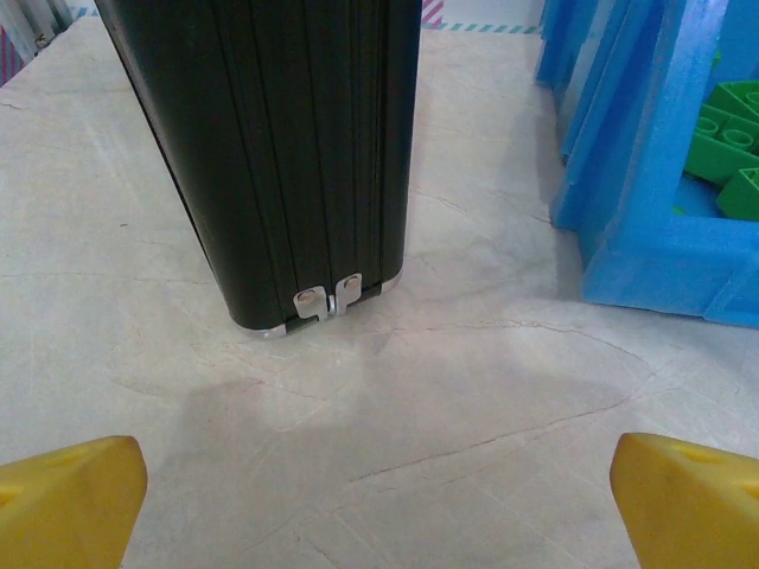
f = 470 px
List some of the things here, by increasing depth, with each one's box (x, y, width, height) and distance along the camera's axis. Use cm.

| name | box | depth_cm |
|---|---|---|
| black case | [96, 0, 325, 337] | 10.7 |
| blue plastic bin | [537, 0, 222, 326] | 15.9 |
| green toy brick | [716, 168, 43, 54] | 20.7 |
| green toy brick | [684, 104, 75, 83] | 21.4 |

